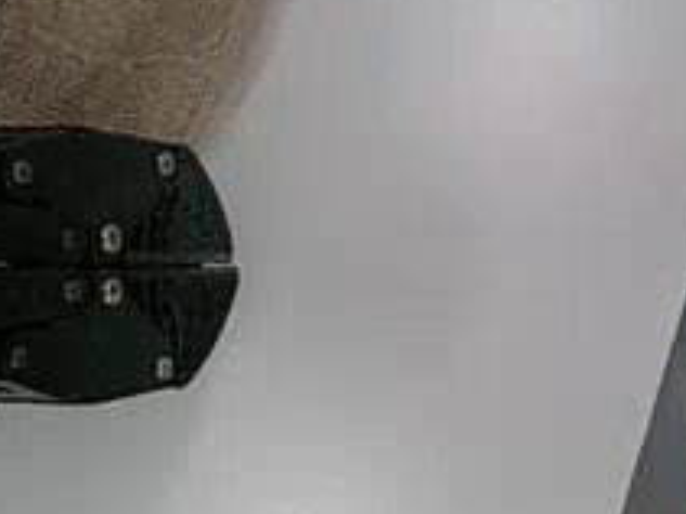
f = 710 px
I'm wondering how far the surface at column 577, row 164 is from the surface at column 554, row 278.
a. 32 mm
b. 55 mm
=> b.
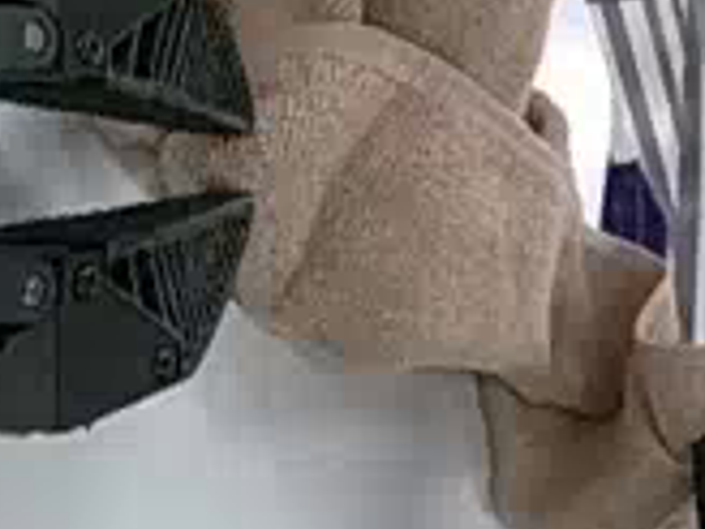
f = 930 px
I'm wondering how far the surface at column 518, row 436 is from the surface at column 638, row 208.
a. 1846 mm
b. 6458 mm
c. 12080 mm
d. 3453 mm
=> a.
